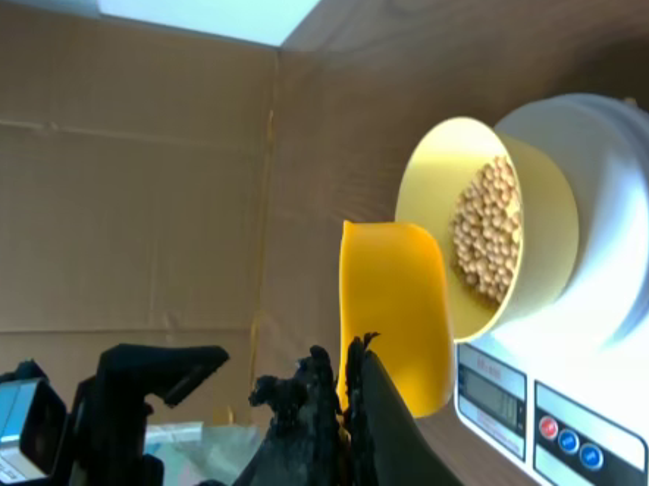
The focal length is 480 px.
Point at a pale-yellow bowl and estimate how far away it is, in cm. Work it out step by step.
Position in the image: (455, 149)
Edges: (443, 122), (535, 311)
Apparent size = sqrt((535 - 443)^2 + (311 - 122)^2) = 210 px
True size: about 11.0 cm
Depth = focal length * true size / apparent size = 480 * 11.0 / 210 = 25.1 cm
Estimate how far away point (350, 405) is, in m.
0.075
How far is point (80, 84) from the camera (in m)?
0.886
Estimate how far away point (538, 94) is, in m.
0.312
